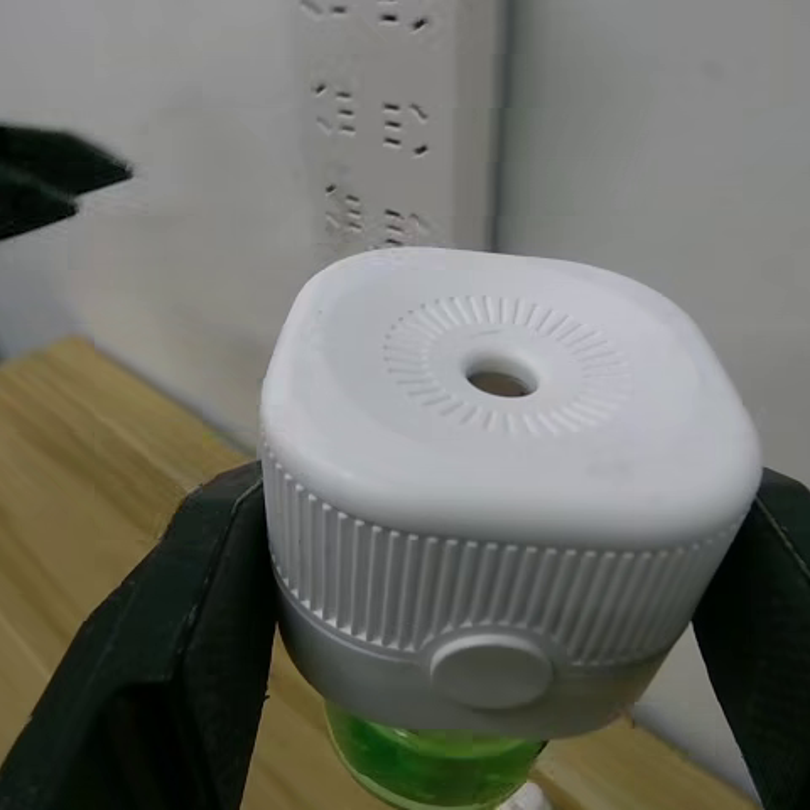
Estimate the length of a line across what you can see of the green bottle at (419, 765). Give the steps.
Actual span ≈ 2.9 cm
Edges: (337, 750), (524, 784)
Span in pixels = √((524 − 337)² + (784 − 750)²) = 190 px
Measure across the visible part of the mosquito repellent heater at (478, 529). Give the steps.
Actual span ≈ 5.0 cm
Edges: (267, 529), (739, 529)
Span in pixels = 739 − 267 = 472 px
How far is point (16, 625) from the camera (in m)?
0.408
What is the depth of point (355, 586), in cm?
6.6
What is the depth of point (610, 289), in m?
0.096
